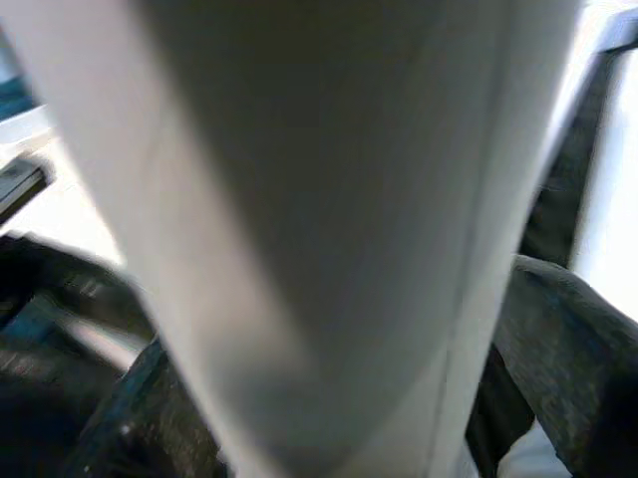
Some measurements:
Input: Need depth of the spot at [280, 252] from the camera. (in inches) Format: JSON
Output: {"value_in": 2.4}
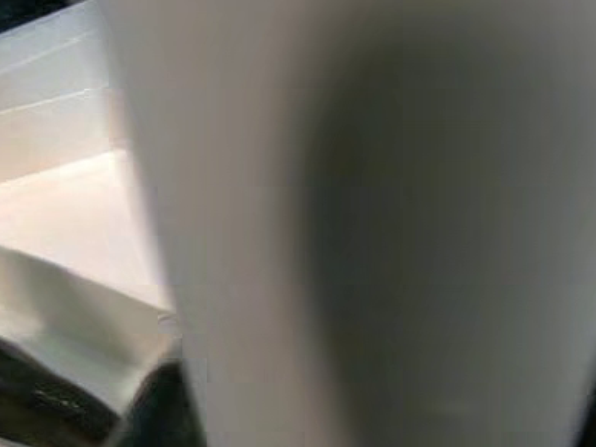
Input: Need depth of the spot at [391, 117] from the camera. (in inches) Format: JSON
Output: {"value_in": 1.9}
